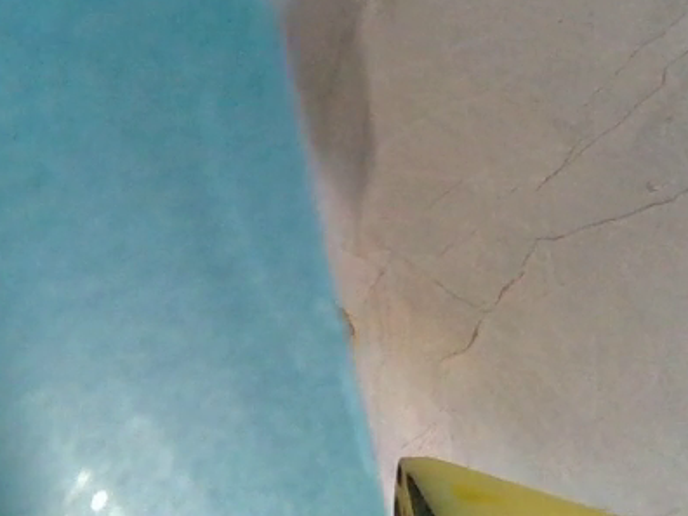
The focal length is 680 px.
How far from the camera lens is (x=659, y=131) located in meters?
0.180

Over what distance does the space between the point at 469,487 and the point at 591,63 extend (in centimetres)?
14.5

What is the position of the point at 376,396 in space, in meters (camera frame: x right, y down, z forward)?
(0.013, 0.061, 0.306)

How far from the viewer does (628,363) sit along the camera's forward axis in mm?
199

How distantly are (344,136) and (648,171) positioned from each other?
0.137 metres

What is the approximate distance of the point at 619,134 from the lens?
19.0 cm

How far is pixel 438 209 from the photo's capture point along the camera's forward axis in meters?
0.253

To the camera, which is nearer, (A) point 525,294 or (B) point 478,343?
(A) point 525,294

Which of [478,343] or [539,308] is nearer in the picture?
[539,308]

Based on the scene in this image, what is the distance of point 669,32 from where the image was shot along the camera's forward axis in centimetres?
17.4

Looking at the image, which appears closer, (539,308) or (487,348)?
(539,308)

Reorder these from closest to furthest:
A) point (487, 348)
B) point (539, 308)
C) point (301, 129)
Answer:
point (539, 308), point (487, 348), point (301, 129)

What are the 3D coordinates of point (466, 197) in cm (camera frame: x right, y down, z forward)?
(4.1, -2.1, 24.0)

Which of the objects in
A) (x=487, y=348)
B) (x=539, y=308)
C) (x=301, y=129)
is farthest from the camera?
(x=301, y=129)

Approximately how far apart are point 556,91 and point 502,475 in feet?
0.432

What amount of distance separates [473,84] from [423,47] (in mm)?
28

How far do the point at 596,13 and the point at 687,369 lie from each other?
0.096 meters

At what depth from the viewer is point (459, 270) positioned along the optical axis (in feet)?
0.818

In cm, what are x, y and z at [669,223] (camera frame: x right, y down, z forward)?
(8.2, -0.9, 18.3)

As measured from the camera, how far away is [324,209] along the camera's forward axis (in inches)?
12.46

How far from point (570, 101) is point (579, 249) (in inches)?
1.67

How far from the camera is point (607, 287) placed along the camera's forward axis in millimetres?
201

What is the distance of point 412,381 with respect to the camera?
0.282 m
